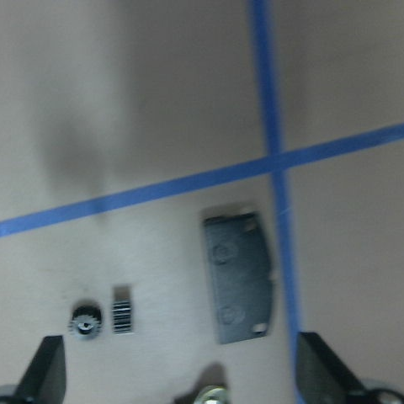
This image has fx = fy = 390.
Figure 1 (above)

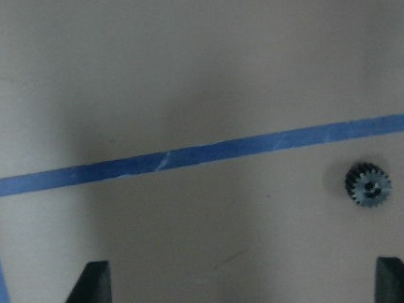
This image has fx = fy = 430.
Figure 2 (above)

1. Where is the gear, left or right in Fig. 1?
left
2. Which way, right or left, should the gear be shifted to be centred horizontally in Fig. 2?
left
